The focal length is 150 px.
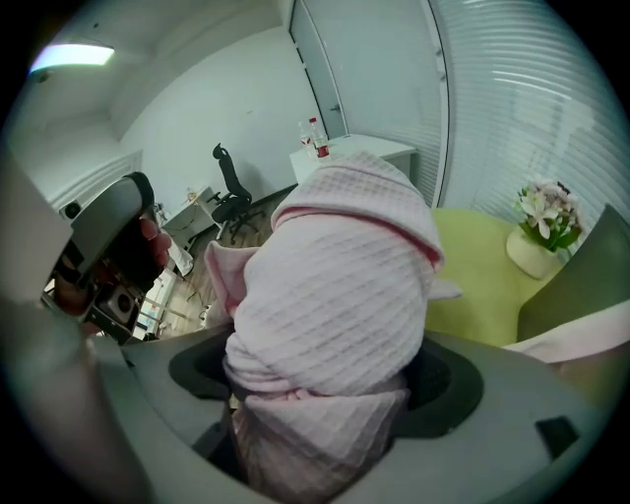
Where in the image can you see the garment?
(335, 294)

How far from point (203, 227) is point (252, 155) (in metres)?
1.748

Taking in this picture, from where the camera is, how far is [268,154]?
1.988 meters

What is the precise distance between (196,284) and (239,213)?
1169mm

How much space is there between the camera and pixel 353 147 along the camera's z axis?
78.0 centimetres

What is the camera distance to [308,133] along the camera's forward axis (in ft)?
2.095

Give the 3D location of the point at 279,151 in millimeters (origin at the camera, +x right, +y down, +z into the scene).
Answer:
(-575, -1559, 1987)

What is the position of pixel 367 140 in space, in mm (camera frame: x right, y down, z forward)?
(339, -751, 826)

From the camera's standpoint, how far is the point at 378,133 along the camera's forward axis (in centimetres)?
79.4

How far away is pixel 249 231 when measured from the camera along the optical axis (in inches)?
81.01

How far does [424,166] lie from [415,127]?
0.644 ft

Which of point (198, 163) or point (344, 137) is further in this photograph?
point (198, 163)

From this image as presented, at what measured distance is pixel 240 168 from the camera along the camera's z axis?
2.040m

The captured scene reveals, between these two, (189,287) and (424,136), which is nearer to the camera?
(424,136)

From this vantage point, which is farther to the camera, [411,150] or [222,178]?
[222,178]

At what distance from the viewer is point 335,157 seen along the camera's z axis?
28.09 inches

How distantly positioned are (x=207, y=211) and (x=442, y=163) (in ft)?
9.250

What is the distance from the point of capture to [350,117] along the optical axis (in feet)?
3.269
